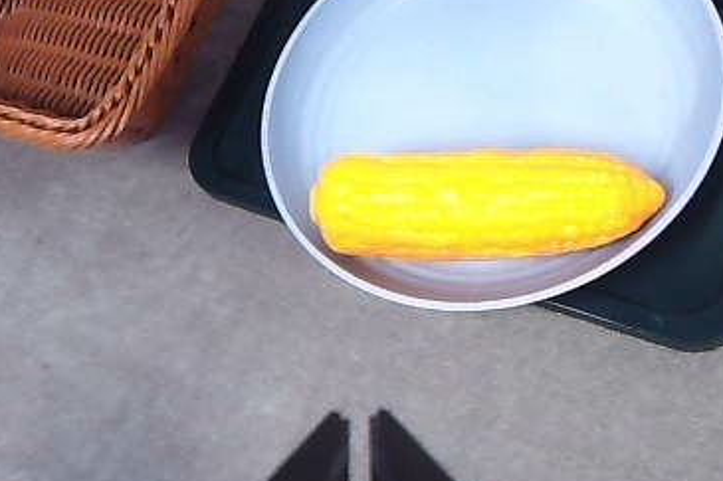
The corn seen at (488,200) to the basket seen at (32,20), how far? Approx. 31.2 centimetres
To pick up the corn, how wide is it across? Approx. 4.3 centimetres
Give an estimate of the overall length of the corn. Approx. 13.6 centimetres
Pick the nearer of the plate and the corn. The corn
